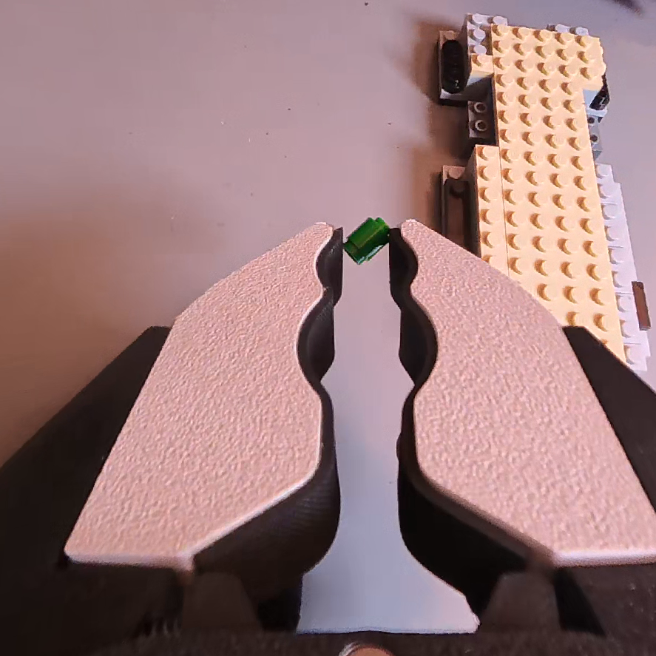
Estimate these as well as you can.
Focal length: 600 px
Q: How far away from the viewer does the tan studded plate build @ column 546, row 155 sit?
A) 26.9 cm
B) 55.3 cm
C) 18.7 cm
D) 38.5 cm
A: C) 18.7 cm
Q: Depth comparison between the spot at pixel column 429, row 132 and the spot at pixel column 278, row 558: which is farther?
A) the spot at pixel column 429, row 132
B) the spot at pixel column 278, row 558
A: A) the spot at pixel column 429, row 132
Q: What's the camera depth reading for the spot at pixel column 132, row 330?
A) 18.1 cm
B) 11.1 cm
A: A) 18.1 cm
